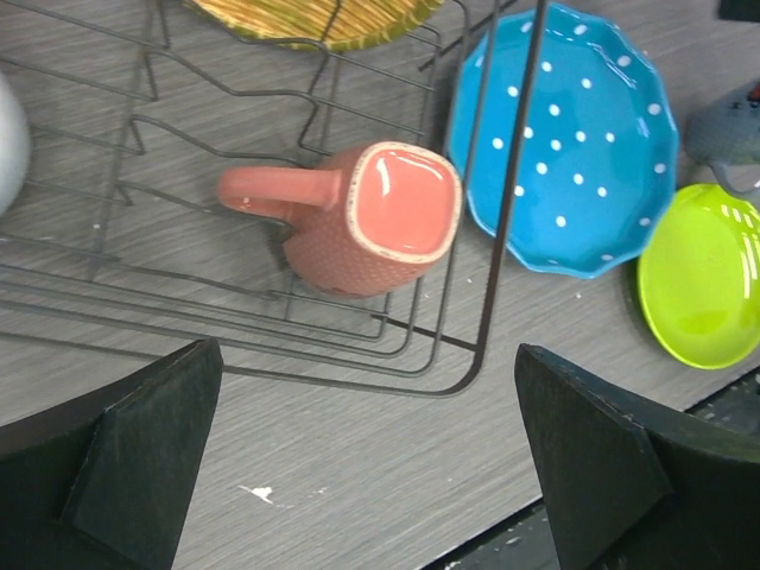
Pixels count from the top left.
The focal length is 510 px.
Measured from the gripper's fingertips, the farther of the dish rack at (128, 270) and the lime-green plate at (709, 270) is the lime-green plate.
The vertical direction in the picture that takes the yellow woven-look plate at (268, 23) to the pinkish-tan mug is down.
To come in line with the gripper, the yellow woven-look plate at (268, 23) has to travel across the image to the right.
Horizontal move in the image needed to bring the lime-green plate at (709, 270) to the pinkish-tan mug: left.
